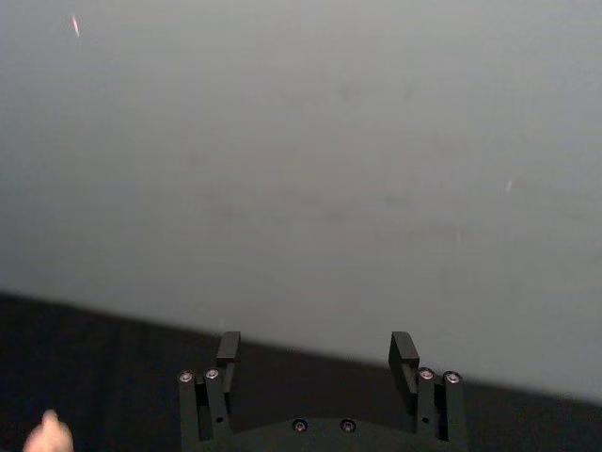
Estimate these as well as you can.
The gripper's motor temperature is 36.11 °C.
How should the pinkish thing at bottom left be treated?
Keep the jaws clear of it, since it could be part of a person's hand.
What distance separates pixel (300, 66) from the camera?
Approximately 34.2 cm
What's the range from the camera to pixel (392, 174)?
Approximately 34.9 cm
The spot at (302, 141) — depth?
Approximately 36.4 cm
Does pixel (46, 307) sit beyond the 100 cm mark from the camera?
No
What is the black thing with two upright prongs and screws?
It is the gripper, with its two jaws open.
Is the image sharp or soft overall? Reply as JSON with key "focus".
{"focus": "soft"}
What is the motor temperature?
The gripper's motor temperature is 36.11 °C.
